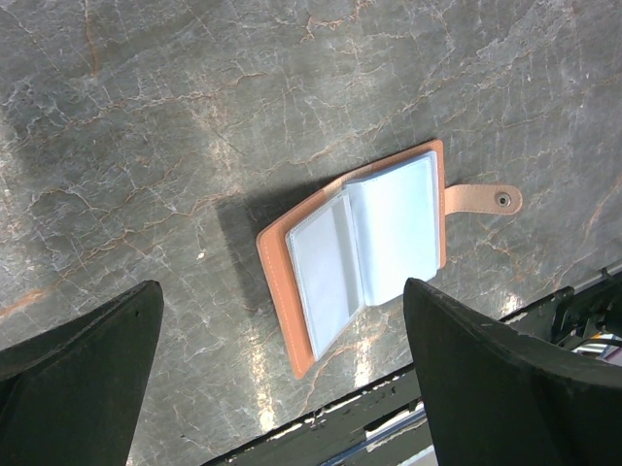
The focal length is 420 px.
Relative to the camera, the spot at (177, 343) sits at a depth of 24.8 centimetres.
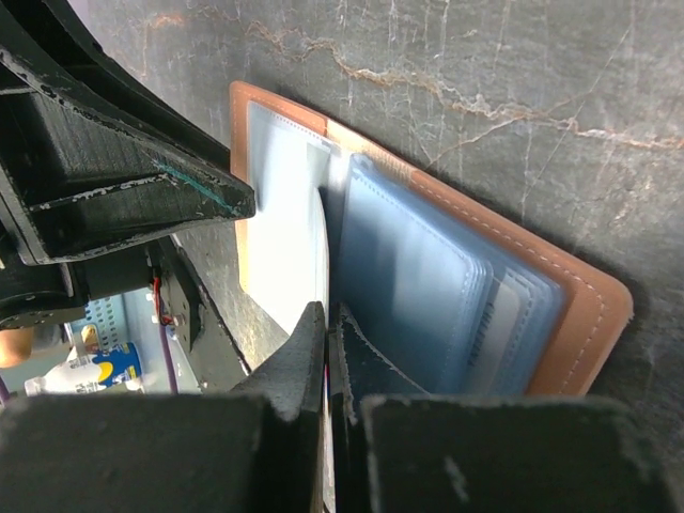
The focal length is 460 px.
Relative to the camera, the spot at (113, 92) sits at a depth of 17.8 centimetres.
